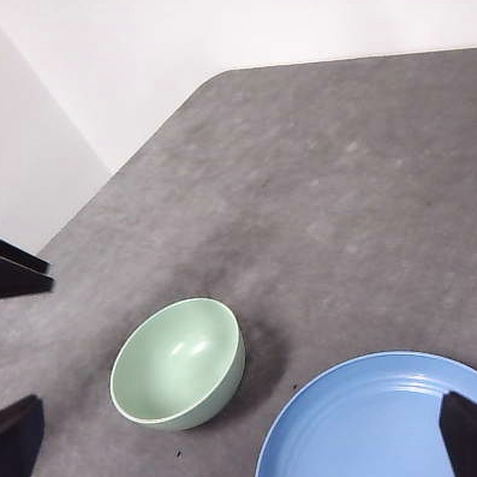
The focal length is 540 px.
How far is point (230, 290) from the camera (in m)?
0.614
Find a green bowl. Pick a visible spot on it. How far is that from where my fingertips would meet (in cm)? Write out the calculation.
Where the fingertips would meet: pixel (245, 410), depth: about 12.3 cm
Green bowl: pixel (177, 373), depth: about 55.4 cm
Ahead = object depth - fingertip depth = 55.4 - 12.3 = 43.1 cm
Right of the fingertips: about -6.7 cm
Down from the fingertips: about 6.5 cm
Distance = sqrt(ahead^2 + right^2 + down^2) = sqrt(43.1^2 + (-6.7)^2 + 6.5^2) = 44.1 cm
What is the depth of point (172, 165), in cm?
87.1
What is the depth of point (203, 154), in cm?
85.2
